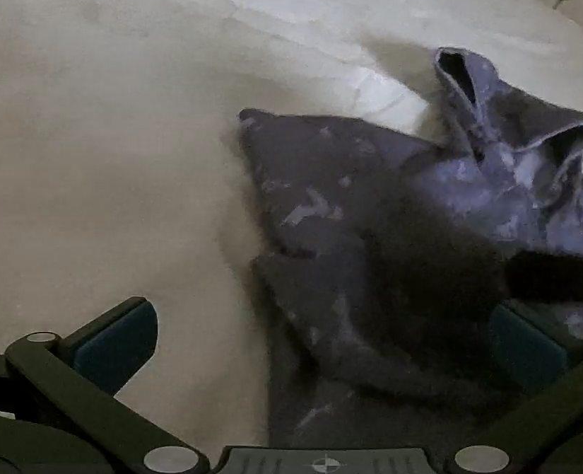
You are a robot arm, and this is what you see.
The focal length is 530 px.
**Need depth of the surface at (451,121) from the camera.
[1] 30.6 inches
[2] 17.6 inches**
[2]

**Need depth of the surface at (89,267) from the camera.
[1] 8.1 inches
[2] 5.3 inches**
[1]

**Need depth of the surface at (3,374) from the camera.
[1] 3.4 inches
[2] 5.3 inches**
[1]

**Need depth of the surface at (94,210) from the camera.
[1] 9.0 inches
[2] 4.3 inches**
[1]

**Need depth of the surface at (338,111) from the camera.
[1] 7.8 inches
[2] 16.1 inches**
[2]

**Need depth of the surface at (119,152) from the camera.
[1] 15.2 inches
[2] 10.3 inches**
[2]

